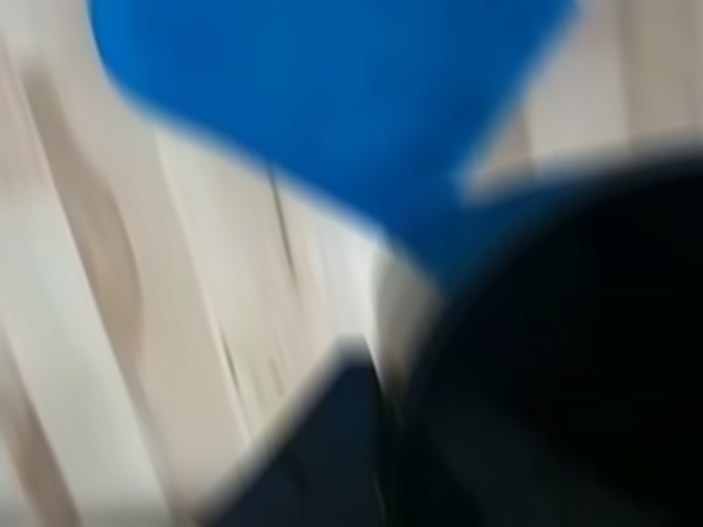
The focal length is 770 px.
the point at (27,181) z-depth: 29.0 cm.
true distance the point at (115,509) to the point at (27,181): 16.1 cm.
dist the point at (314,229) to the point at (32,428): 16.0 cm.
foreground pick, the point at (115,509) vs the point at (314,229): The point at (314,229).
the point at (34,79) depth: 27.3 cm.
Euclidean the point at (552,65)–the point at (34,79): 18.3 cm.
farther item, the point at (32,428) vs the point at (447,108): The point at (32,428).
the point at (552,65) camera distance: 26.9 cm.
